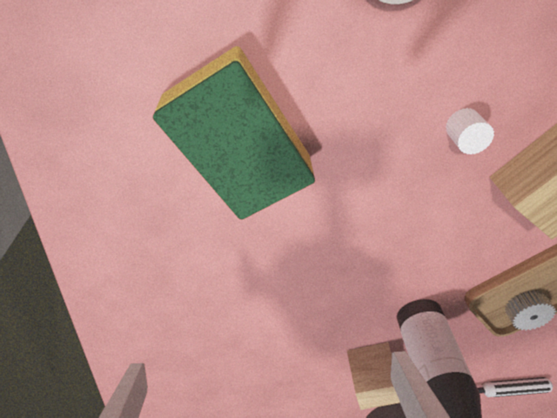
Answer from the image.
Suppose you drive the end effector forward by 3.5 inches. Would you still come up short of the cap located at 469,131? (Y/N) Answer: Y
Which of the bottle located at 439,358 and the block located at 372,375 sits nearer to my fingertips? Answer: bottle
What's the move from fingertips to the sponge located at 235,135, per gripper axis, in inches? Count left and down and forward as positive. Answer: 0.7, -2.2, 5.3
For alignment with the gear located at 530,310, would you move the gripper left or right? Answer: right
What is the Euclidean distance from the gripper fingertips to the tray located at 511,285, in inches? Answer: 12.9
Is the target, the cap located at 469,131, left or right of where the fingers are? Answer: right
